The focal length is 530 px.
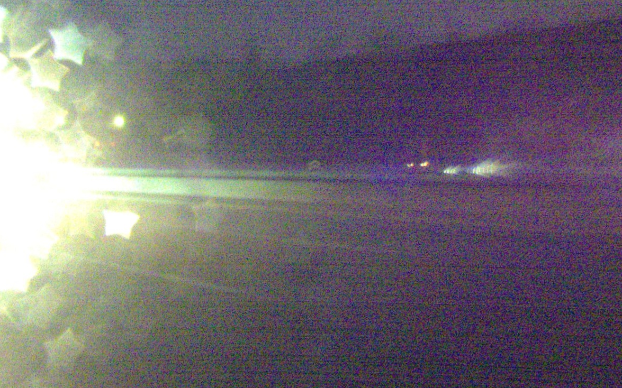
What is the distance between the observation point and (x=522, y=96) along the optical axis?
40.7 metres

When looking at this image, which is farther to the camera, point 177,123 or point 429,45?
point 177,123

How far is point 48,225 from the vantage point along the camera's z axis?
467 inches

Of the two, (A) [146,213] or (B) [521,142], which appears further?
(B) [521,142]

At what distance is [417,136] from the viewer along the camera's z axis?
44004 mm

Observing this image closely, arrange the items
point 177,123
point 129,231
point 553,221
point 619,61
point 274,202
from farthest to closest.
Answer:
point 177,123 → point 619,61 → point 274,202 → point 553,221 → point 129,231

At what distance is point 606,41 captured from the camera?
35.9 metres

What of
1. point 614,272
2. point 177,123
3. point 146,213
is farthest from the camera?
point 177,123

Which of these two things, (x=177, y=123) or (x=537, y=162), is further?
(x=177, y=123)

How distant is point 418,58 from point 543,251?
43.6m

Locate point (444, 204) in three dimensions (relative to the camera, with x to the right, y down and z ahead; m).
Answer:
(3.28, 0.25, 14.02)

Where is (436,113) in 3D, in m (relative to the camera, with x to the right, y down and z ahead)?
(9.54, -6.16, 42.84)

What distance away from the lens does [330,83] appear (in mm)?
47111

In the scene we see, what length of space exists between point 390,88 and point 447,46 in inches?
245

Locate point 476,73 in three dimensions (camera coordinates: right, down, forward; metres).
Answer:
(12.91, -9.38, 44.16)

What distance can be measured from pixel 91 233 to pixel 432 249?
676 centimetres

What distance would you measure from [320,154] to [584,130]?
64.6 ft

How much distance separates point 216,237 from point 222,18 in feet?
29.1

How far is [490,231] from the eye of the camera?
12.5m

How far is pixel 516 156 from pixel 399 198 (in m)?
26.5

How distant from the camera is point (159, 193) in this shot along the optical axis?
65.6 ft

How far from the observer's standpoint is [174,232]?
36.9 ft

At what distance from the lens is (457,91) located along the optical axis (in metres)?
45.4
